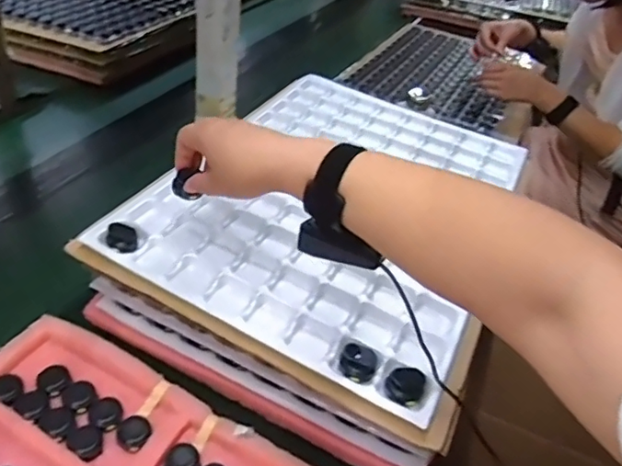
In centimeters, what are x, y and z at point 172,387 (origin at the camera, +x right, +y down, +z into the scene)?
(-13.4, 14.6, 53.9)

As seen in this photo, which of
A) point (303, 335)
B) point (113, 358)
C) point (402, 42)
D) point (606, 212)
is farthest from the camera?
point (402, 42)

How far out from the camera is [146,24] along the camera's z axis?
1110 millimetres

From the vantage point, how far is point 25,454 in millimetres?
476

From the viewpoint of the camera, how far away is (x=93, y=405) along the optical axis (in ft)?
1.720

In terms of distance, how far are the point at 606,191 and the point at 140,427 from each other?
1054mm

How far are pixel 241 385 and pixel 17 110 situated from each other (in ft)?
2.290

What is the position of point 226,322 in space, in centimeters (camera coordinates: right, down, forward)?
(-7.5, 7.7, 49.5)

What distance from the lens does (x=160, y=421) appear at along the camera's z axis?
52.2 centimetres

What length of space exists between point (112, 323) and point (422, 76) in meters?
0.937

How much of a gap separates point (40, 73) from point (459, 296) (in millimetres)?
1025

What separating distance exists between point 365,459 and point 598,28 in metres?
1.027

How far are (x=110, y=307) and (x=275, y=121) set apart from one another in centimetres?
34.8

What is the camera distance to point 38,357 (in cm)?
54.4

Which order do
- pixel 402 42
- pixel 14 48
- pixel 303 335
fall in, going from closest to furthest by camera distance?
1. pixel 303 335
2. pixel 14 48
3. pixel 402 42

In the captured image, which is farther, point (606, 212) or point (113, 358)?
point (606, 212)

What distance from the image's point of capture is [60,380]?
537 millimetres

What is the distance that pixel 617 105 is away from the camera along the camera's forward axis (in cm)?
106.7

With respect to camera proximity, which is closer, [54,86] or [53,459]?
[53,459]

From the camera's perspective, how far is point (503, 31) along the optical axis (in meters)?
1.215

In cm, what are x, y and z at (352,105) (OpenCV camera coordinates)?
(6.3, -19.9, 85.0)

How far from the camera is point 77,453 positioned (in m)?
0.485
